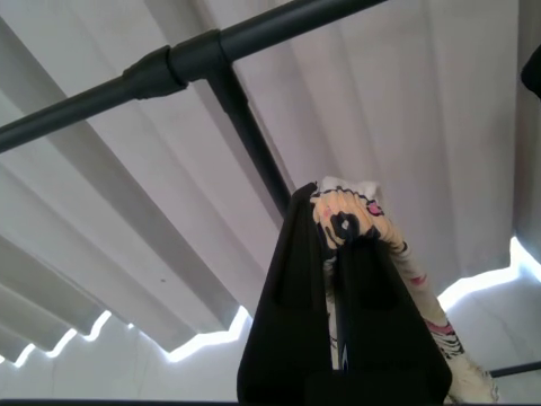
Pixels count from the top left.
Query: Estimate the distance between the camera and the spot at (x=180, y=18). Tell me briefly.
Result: 64.8 cm.
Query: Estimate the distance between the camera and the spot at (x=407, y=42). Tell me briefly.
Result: 64.8 cm.
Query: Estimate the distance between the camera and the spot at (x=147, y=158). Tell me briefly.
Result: 84.4 cm.
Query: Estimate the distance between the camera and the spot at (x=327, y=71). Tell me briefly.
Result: 69.2 cm.
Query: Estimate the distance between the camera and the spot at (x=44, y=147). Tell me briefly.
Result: 84.1 cm.
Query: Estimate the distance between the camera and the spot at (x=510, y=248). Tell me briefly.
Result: 111.2 cm.
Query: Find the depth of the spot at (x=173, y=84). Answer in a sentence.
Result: The camera is 26.6 cm from the spot at (x=173, y=84).
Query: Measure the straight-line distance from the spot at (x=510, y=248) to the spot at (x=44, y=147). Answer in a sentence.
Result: That's roughly 131.8 cm.
